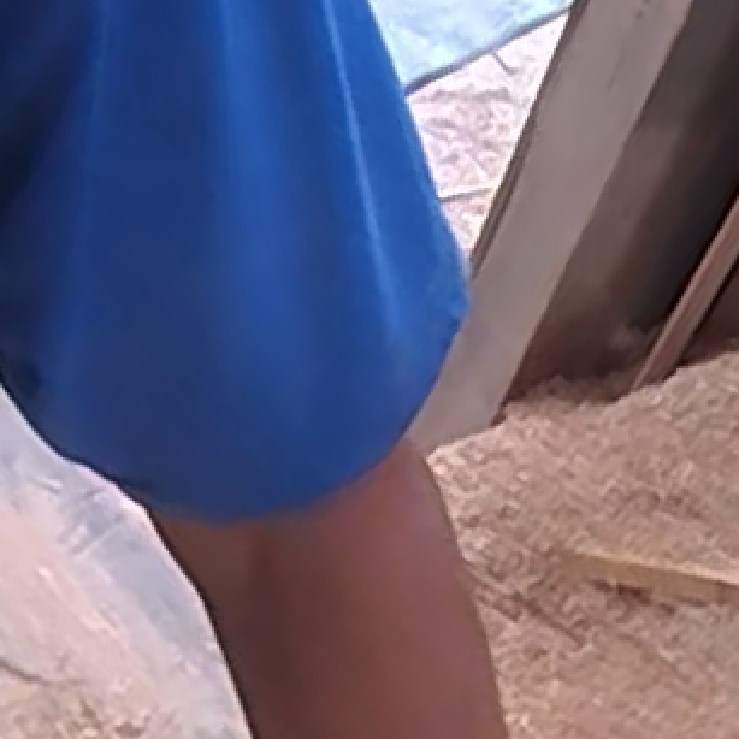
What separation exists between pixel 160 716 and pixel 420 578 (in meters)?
0.247

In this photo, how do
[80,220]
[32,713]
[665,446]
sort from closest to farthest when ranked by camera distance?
[80,220] < [32,713] < [665,446]

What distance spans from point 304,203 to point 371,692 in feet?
0.504

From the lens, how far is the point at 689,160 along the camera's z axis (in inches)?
52.30

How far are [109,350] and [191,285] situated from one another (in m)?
0.024

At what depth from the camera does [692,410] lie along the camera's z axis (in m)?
1.100

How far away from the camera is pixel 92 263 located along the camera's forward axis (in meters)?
0.317

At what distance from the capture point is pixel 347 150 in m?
0.360

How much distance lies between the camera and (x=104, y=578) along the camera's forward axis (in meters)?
0.708

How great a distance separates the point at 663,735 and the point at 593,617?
10.9 centimetres

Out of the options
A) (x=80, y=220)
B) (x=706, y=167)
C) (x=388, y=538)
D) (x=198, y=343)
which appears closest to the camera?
(x=80, y=220)

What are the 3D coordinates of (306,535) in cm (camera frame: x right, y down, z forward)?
(-1.7, 4.6, 43.5)

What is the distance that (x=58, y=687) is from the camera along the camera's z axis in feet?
2.182

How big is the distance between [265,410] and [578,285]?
38.87 inches

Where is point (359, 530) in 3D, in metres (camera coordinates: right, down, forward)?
(-0.003, 0.045, 0.433)

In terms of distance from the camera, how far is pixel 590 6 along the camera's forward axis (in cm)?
121.5

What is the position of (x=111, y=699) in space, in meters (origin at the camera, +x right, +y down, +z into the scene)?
(-0.107, 0.138, 0.656)

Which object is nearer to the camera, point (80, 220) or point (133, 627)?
point (80, 220)

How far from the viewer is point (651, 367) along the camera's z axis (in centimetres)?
127.1

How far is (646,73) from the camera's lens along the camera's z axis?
3.714 feet

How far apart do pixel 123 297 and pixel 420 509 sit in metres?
0.139

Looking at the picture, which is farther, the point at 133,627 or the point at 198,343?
the point at 133,627

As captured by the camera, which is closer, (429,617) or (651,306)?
(429,617)
